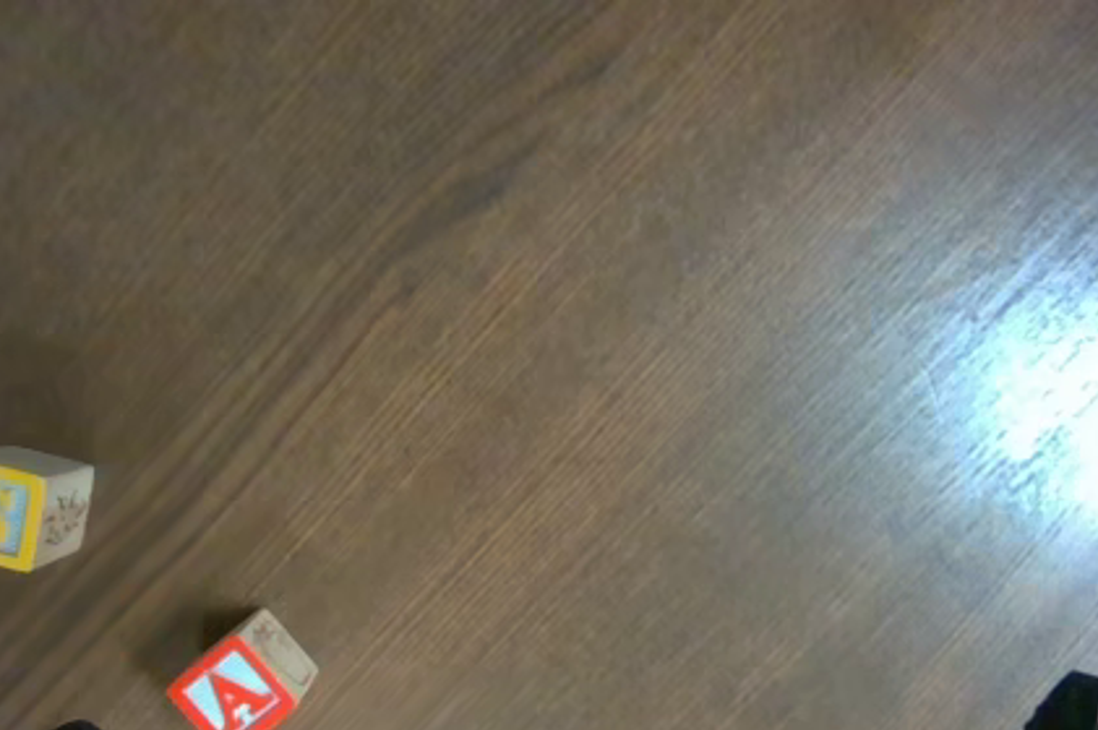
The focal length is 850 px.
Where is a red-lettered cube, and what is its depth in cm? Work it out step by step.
Position in the image: (238, 692)
Opposite edges: (214, 647), (278, 722)
Span in the image = sqrt((278 - 214)^2 + (722 - 647)^2) = 99 px
Real span: about 3.1 cm
Distance from the camera = focal length * real span / span in the image = 850 * 3.1 / 99 = 26.6 cm
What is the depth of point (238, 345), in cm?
28.0
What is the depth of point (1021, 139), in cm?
27.8
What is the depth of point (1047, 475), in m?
0.29
